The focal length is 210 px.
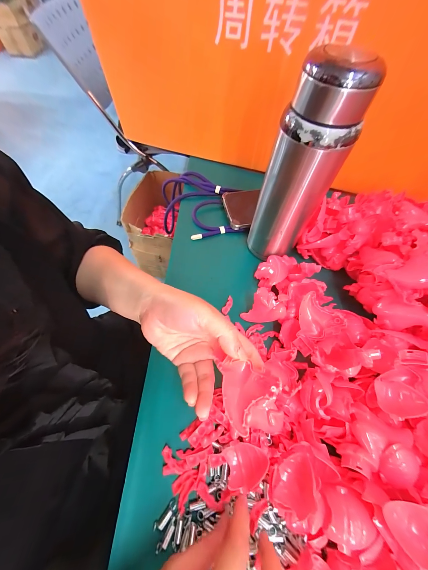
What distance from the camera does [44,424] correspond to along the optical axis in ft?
0.565

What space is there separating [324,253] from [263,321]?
16.3 centimetres

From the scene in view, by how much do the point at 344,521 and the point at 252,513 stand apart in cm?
8.0

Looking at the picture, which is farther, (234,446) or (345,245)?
(345,245)

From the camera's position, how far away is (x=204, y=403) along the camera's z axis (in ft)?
0.600

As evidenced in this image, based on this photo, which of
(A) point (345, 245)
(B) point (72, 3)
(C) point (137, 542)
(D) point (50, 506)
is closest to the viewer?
(D) point (50, 506)

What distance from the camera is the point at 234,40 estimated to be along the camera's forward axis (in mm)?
328

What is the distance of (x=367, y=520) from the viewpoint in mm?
178

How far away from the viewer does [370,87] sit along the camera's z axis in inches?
6.70

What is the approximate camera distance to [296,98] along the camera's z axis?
0.664ft

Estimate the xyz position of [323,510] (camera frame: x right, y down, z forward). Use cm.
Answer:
(9.7, 19.9, 18.6)

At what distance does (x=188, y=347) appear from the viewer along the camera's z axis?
0.232m

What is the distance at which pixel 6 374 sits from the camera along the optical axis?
134 mm

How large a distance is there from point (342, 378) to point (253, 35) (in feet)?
1.589

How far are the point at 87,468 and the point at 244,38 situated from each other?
613mm

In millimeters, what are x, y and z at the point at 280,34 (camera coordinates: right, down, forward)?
(100, -375, 314)

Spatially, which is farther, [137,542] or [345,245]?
[345,245]

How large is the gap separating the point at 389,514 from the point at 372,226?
0.336 meters

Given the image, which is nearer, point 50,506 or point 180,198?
point 50,506

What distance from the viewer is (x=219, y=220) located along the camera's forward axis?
1.430ft

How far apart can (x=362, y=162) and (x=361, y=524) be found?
589mm

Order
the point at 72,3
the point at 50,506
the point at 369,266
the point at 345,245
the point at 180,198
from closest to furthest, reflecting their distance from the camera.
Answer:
the point at 50,506 → the point at 369,266 → the point at 345,245 → the point at 180,198 → the point at 72,3

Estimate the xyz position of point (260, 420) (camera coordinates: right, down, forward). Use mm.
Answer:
(50, 147, 229)
